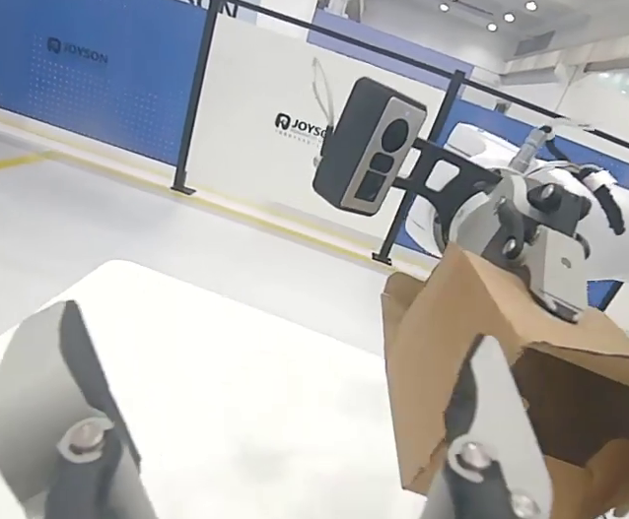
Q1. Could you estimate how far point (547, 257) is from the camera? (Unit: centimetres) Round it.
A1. Roughly 21 centimetres

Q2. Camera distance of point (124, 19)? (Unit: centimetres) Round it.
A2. Roughly 294 centimetres

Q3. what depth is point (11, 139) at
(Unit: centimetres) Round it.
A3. Roughly 308 centimetres

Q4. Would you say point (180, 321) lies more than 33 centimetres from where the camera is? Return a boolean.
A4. True

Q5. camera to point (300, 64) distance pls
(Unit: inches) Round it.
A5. Roughly 117 inches

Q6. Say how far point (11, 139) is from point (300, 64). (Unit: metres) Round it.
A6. Roughly 1.92 metres

